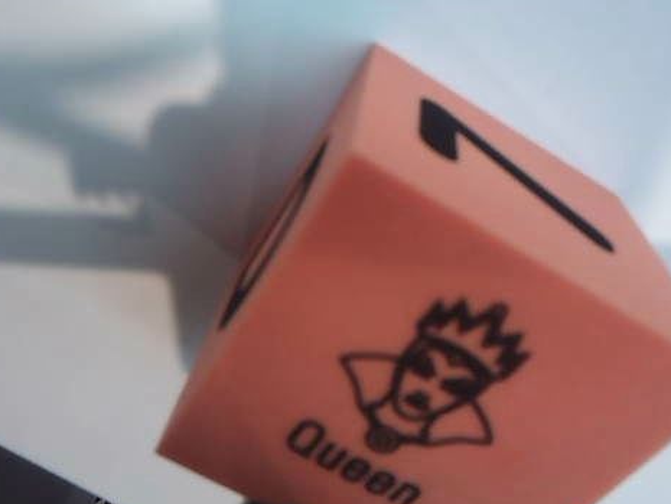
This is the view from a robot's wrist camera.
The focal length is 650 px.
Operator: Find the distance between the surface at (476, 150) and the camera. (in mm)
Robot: 94 mm
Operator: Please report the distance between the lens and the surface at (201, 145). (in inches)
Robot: 4.7 in
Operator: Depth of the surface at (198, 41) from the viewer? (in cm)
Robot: 11.1 cm
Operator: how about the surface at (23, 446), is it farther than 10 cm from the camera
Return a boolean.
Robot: True
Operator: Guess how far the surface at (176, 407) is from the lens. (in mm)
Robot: 93 mm
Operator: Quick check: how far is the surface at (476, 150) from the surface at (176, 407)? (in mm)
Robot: 56 mm
